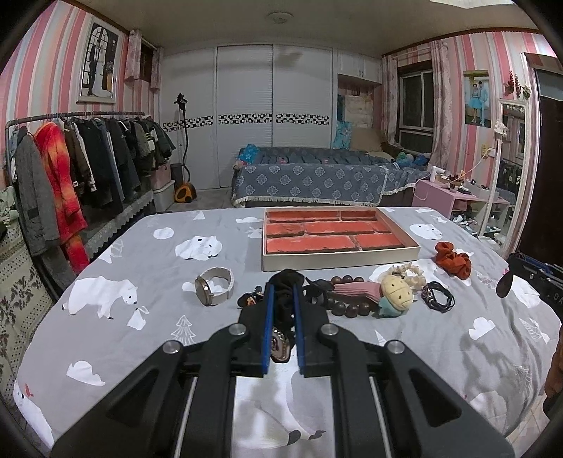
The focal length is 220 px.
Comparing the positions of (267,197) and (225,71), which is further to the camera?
(225,71)

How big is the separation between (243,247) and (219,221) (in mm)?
161

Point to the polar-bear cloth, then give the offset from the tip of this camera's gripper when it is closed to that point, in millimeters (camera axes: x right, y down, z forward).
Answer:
(141, 254), offset (-320, 18, 287)

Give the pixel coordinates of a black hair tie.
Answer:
[284, 278]

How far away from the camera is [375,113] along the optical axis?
3.310 metres

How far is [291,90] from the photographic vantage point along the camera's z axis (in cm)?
301.4

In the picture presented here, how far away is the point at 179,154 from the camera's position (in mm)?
3173

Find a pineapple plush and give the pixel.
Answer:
(397, 294)

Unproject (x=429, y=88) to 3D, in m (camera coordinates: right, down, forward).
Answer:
(2.149, -2.069, 2.082)

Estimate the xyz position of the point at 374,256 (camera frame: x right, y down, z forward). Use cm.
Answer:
(18.1, 4.9, 39.2)

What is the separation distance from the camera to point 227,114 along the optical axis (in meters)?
3.081

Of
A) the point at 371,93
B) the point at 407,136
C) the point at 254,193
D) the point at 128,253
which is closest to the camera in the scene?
the point at 128,253

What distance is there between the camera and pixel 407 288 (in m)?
0.279

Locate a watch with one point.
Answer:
(215, 290)

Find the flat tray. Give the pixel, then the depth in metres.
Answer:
(340, 260), 0.390 metres

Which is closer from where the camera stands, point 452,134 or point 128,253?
point 128,253

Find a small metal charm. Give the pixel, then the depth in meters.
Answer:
(279, 347), 0.107 meters

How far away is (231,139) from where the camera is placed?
3277mm

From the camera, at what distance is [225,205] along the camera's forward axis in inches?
114.06

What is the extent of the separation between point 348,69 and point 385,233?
148.14 inches

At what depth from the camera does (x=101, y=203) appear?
1296 millimetres

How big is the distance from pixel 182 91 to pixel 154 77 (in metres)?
0.582

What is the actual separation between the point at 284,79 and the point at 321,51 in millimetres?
866
